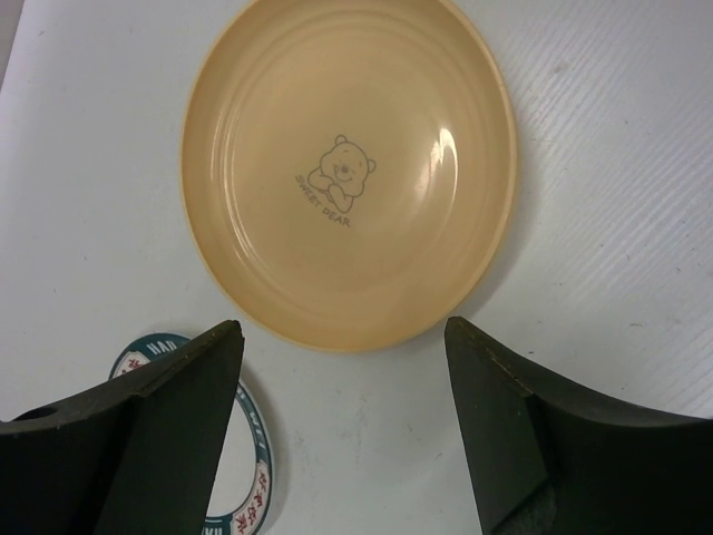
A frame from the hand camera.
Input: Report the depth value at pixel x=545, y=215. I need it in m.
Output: 0.226 m.
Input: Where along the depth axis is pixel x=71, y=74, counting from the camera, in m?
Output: 0.372 m.
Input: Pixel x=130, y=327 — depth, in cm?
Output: I'd estimate 37.6 cm.
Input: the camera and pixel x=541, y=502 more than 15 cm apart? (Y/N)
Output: N
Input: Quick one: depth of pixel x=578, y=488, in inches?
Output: It's 2.4 in away.
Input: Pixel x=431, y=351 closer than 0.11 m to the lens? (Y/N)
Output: N
